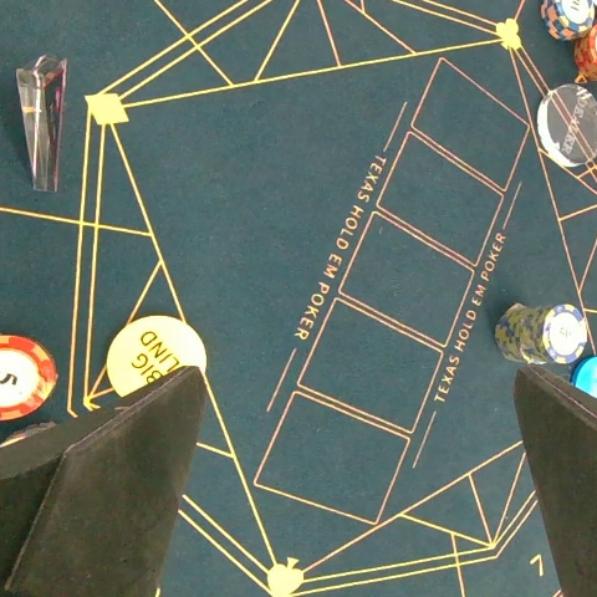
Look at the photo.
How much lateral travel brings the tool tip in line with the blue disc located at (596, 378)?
Best guess: 0.183 meters right.
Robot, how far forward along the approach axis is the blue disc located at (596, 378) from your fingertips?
Close to 0.146 meters.
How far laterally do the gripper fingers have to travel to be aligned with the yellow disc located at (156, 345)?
About 0.113 meters left, I think.
